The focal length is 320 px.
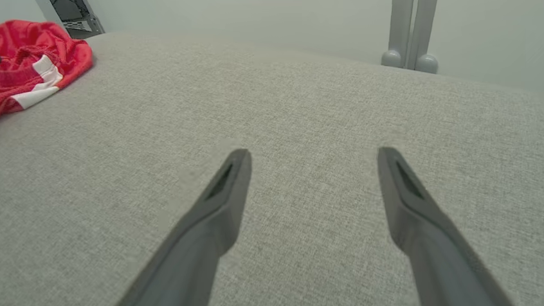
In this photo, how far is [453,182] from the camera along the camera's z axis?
0.202 meters

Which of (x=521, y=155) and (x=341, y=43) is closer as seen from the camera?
(x=521, y=155)

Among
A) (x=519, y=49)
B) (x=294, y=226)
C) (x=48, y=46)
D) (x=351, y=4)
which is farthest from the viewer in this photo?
(x=351, y=4)

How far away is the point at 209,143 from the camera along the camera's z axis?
0.268 m

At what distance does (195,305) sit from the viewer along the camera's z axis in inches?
2.71

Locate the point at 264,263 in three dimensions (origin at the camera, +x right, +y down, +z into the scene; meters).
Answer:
(-0.004, 0.063, 0.185)

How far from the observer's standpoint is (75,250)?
216mm

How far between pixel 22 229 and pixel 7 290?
0.148 ft

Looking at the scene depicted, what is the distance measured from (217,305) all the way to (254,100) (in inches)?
7.27

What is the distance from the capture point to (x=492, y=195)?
19.0cm

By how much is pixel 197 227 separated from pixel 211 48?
38.4 centimetres

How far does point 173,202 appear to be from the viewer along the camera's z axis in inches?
9.00

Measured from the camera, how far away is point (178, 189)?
23.6cm

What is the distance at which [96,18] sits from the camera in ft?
3.542

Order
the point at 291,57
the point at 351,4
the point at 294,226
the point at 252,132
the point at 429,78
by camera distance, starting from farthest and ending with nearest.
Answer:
the point at 351,4 > the point at 291,57 > the point at 429,78 > the point at 252,132 > the point at 294,226

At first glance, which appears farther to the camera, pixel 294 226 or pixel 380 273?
pixel 294 226

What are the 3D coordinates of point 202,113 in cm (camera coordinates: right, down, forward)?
(-6.5, -3.7, 29.9)

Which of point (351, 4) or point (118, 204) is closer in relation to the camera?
point (118, 204)

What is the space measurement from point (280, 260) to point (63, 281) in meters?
0.131

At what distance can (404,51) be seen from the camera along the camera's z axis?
1.964ft

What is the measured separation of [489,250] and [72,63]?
1.587 feet

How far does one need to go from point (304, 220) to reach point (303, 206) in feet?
0.035

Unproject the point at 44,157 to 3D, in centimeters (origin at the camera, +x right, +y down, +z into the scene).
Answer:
(-19.9, 0.3, 29.2)
